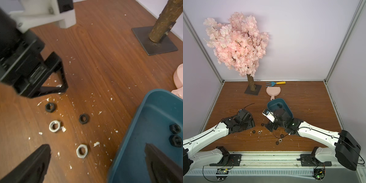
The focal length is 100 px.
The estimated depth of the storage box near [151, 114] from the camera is 28 cm.
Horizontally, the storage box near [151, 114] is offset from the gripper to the right.
